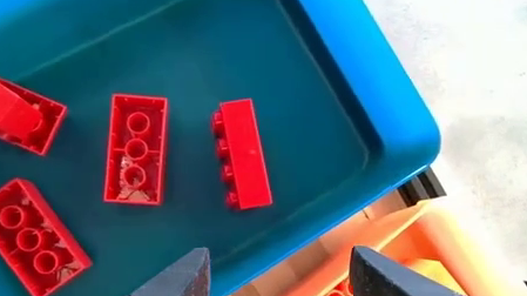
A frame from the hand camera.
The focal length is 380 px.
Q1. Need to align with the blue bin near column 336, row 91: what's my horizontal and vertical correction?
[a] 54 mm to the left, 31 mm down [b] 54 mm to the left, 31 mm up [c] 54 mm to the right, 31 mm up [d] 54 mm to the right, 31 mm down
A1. c

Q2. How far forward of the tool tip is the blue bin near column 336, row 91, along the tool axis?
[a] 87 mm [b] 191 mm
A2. b

